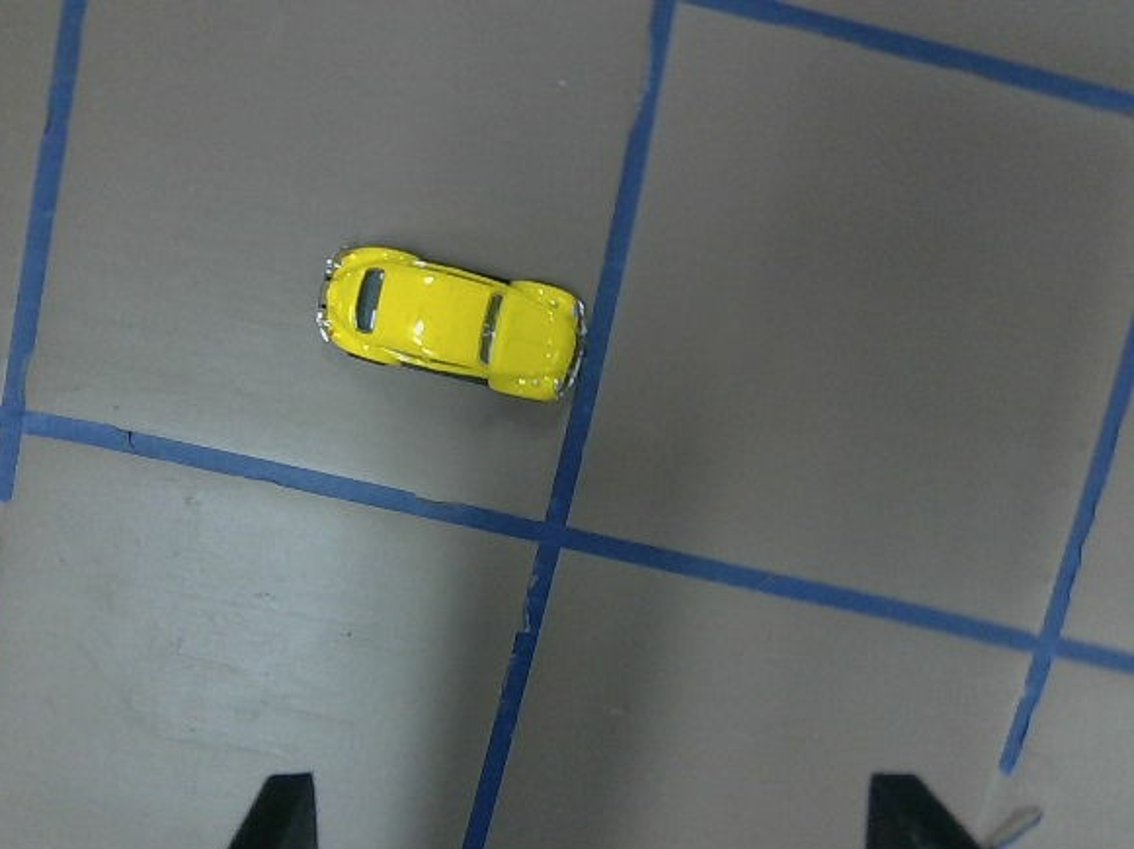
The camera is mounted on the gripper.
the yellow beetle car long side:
108mm
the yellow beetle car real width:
43mm
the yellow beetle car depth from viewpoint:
361mm
